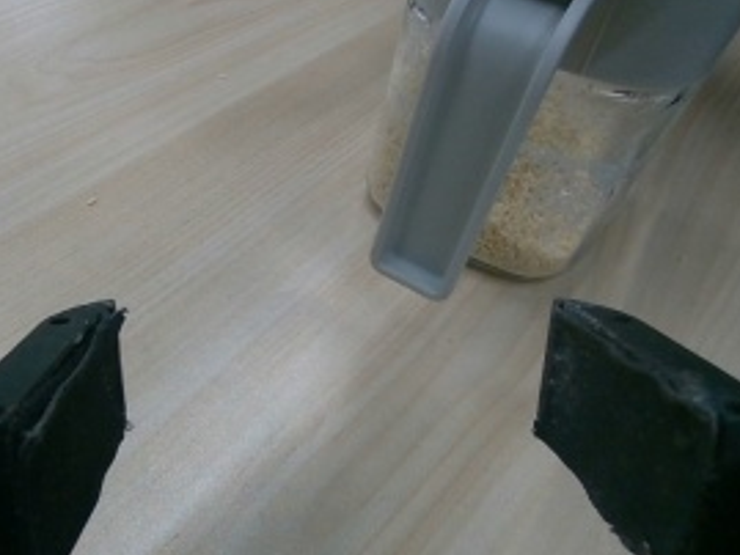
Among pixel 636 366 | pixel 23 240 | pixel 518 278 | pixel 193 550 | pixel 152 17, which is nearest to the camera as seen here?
pixel 636 366

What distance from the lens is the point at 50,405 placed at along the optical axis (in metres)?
0.064

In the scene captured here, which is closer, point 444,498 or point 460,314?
point 444,498

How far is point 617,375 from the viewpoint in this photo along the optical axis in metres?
0.085

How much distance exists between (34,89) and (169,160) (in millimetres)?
67

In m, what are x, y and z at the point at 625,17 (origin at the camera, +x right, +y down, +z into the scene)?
(0.050, -0.051, 0.127)

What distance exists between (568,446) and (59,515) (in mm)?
74

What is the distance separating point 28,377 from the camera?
0.064m

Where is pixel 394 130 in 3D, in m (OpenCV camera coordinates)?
(0.007, -0.042, 0.176)

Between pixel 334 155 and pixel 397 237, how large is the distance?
0.264 ft

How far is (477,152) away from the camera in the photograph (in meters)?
0.130

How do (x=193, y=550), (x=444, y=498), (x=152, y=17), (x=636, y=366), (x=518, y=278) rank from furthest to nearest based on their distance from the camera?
(x=152, y=17) → (x=518, y=278) → (x=444, y=498) → (x=193, y=550) → (x=636, y=366)

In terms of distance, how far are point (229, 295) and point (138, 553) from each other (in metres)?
0.073

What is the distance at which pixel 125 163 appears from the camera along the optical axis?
195mm

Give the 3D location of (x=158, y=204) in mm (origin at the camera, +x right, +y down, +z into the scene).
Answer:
(-68, -24, 186)

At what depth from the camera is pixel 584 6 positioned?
0.370 feet

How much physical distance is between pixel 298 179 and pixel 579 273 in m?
0.096

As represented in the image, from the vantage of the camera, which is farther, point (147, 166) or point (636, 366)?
point (147, 166)

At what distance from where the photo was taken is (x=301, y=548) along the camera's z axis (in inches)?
4.99

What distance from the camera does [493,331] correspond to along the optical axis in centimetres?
17.8

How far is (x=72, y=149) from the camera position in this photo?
0.195 metres

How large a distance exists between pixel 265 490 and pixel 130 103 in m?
0.158

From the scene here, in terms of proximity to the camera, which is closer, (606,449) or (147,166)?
(606,449)
